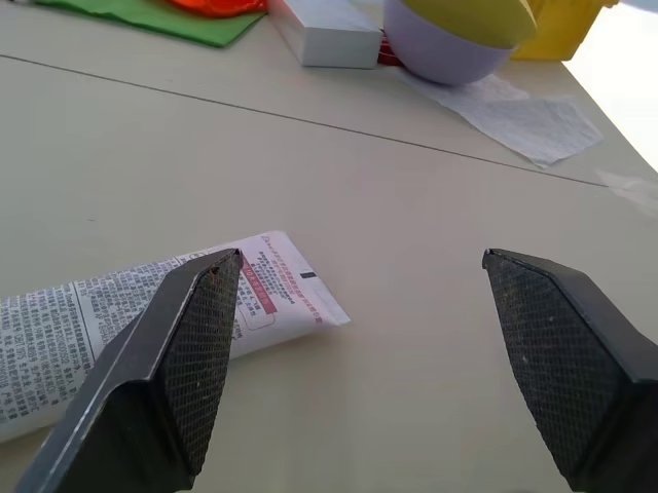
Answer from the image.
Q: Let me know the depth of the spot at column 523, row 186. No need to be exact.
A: The camera is 30 cm from the spot at column 523, row 186.
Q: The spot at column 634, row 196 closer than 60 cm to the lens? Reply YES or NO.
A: YES.
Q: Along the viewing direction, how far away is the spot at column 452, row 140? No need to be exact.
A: Close to 33 cm.
